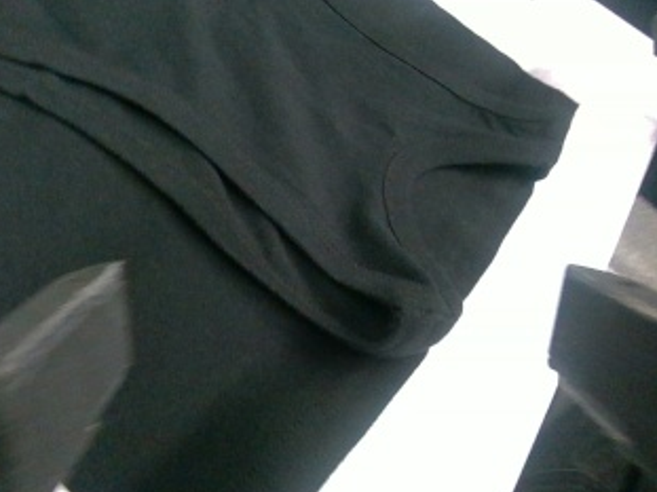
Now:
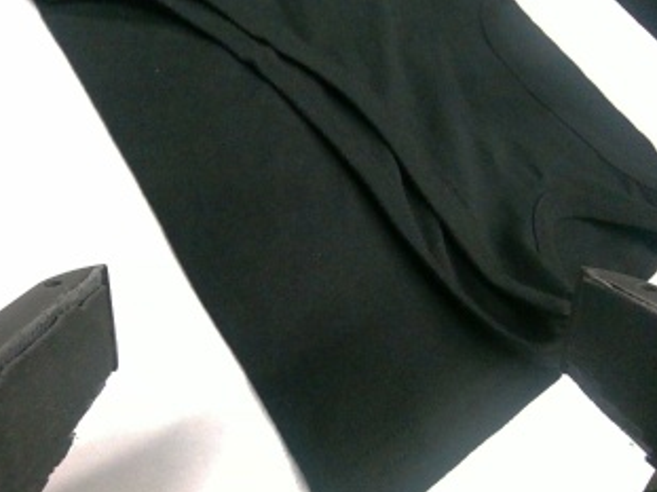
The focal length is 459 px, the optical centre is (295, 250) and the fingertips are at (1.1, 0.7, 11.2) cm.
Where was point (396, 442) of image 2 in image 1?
[243, 491]
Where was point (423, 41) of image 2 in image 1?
[239, 13]
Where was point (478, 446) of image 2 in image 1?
[340, 463]
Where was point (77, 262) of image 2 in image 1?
out of view
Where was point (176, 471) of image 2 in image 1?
out of view
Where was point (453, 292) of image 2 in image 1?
[290, 303]
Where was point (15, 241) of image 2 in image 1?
out of view
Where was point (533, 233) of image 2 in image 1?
[383, 204]
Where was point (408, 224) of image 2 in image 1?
[233, 237]
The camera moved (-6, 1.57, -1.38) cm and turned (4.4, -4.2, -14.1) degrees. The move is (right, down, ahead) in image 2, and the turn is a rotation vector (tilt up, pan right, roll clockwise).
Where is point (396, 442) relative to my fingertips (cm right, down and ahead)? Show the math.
Match in image 1: (243, 491)
Lens distortion: small
Without the rotation = (243, 491) rotated by (-4.4, 4.2, 14.1) degrees = (212, 518)
Disparity in x = 212 - 396 = -184 px
Pixels from centre = 212 - 295 = -83 px
Depth = (focal length * move right - pixels from centre * move ahead) / disparity = (459 * (-6) - (-83) * (-1.38)) / (-184) = (-2754 - 114.54) / (-184) = -2868.54 / (-184) = 15.6 cm
Right of the camera = (x - centre x) * depth / focal length = (396 - 295) * 15.6 / 459 = 3.4 cm
Down from the camera = (y - centre y) * depth / focal length = (442 - 250) * 15.6 / 459 = 6.5 cm
From the fingertips = (right, down, depth) - fingertips = (3.4, 6.5, 15.6) - (1.1, 0.7, 11.2) = (2.3, 5.8, 4.4) cm
Between the fingers? no
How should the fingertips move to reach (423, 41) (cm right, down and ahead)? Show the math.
Match in image 1: (239, 13)
Lens distortion: small
Without the rotation = (239, 13) rotated by (-4.4, 4.2, 14.1) degrees = (327, 54)
Disparity in x = 327 - 423 = -96 px
Pixels from centre = 327 - 295 = 32 px
Depth = (focal length * move right - pixels from centre * move ahead) / disparity = (459 * (-6) - 32 * (-1.38)) / (-96) = (-2754 - (-44.16)) / (-96) = -2709.84 / (-96) = 28.2 cm
Right of the camera ≈ 7.9 cm
Down from the camera ≈ -13.0 cm
From the fingertips = (right, down, depth) - fingertips = (7.9, -13.0, 28.2) - (1.1, 0.7, 11.2) = (6.8, -13.7, 17.0) cm
Between the fingers? no
